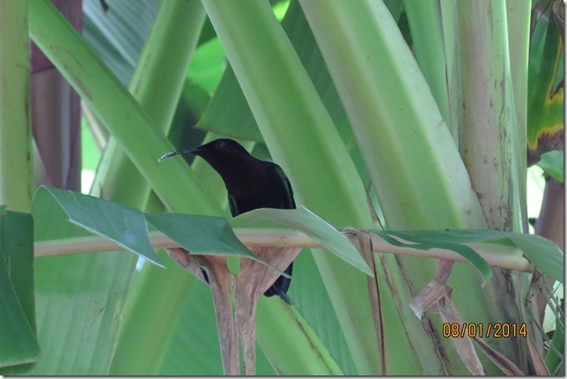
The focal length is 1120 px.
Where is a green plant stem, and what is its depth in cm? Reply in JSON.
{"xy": [289, 239], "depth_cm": 66.0}
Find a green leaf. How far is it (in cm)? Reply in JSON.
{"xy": [460, 238], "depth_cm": 64.3}
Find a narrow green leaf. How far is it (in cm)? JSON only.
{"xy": [306, 227], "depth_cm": 61.5}
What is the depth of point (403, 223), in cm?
75.9
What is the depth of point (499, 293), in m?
0.749
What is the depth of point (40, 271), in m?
0.733
